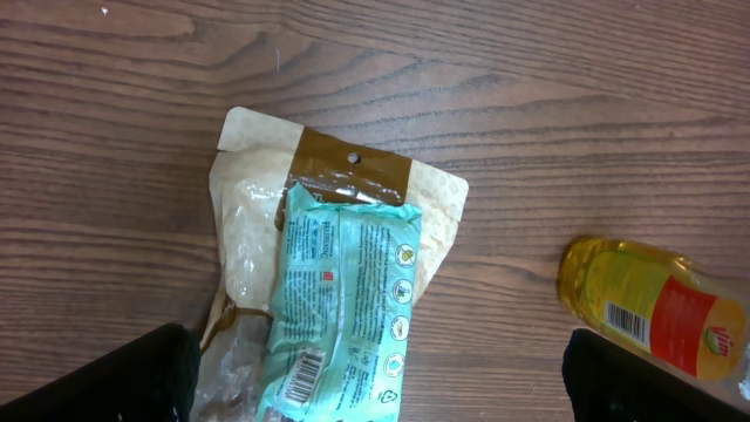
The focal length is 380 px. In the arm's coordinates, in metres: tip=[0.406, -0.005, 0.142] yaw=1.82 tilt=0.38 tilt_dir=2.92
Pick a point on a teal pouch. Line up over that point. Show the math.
Teal pouch: pixel (347, 259)
Going straight down, the gripper lands at: (338, 251)
Offset right in the image ≈ 0.005 m
Offset up in the image ≈ -0.004 m
Image right, in the arm's axes = (cos(yaw), sin(yaw)) = (cos(1.82), sin(1.82)) = (-0.247, 0.969)
Image up, in the arm's axes = (-sin(yaw), cos(yaw)) = (-0.969, -0.247)
Move = offset right × image right + offset up × image up = 0.005 × (-0.247, 0.969) + (-0.004) × (-0.969, -0.247) = (0.003, 0.006) m
New position = tip + move = (0.406, -0.005) + (0.003, 0.006) = (0.409, 0.001) m
Length of the move = √(0.003² + 0.006²) = 0.007 m
Lined up already (within 0.02 m)? 0.007 < 0.02, so yes
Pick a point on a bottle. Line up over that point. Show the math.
Bottle: pixel (665, 310)
Going straight down, the gripper lands at: (338, 251)
Offset right in the image ≈ 0.170 m
Offset up in the image ≈ -0.029 m
Image right, in the arm's axes = (cos(yaw), sin(yaw)) = (cos(1.82), sin(1.82)) = (-0.247, 0.969)
Image up, in the arm's axes = (-sin(yaw), cos(yaw)) = (-0.969, -0.247)
Move = offset right × image right + offset up × image up = 0.170 × (-0.247, 0.969) + (-0.029) × (-0.969, -0.247) = (-0.014, 0.172) m
New position = tip + move = (0.406, -0.005) + (-0.014, 0.172) = (0.392, 0.167) m
Length of the move = √((-0.014)² + 0.172²) = 0.173 m
Lined up already (within 0.02 m)? 0.173 ≥ 0.02, so no
